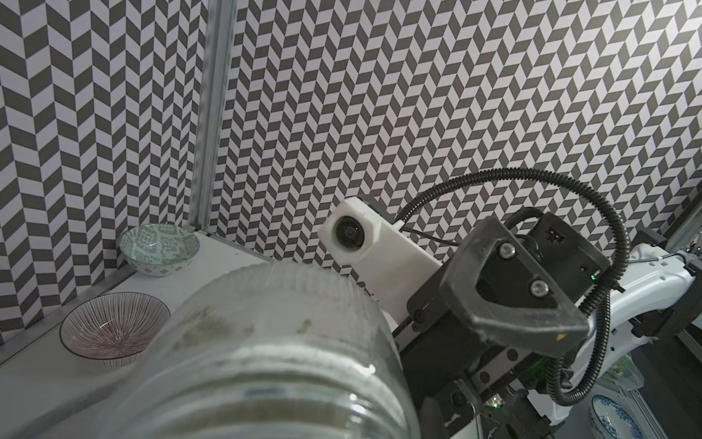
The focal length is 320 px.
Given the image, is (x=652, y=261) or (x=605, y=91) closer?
(x=652, y=261)

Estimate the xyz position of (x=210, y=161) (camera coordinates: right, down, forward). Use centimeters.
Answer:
(-30.4, -11.8, 73.5)

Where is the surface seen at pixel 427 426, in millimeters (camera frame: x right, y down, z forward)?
(19, 48, 76)

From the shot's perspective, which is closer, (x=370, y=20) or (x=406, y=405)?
(x=406, y=405)

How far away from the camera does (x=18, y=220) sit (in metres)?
0.430

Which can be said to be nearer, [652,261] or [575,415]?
[652,261]

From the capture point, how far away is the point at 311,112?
0.662 m

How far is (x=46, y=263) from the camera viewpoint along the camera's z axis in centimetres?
48.9

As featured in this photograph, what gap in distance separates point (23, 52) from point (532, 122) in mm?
721

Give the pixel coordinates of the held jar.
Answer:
(283,367)

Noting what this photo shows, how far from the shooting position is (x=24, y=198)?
1.395 ft

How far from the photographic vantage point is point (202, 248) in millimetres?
739

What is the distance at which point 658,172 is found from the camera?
0.574 metres

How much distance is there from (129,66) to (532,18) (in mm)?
638

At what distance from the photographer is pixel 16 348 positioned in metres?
0.475

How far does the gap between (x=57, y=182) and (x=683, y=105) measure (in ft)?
3.305

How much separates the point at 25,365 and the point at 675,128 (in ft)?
3.617

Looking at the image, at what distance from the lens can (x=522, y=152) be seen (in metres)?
0.607
